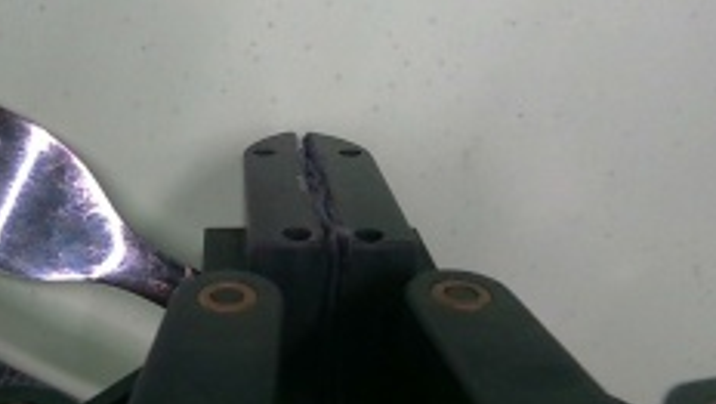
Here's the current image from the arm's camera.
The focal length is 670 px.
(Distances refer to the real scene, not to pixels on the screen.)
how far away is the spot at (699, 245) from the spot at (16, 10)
Approx. 12.1 cm
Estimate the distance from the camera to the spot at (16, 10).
Approx. 9.8 cm
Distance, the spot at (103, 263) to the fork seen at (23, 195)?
Approx. 1.7 cm
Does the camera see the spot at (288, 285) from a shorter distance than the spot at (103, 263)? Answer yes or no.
Yes
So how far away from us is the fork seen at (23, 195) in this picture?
Approx. 9.9 cm
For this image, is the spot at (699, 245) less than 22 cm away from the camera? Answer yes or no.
Yes
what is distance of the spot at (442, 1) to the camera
Approx. 11.3 cm
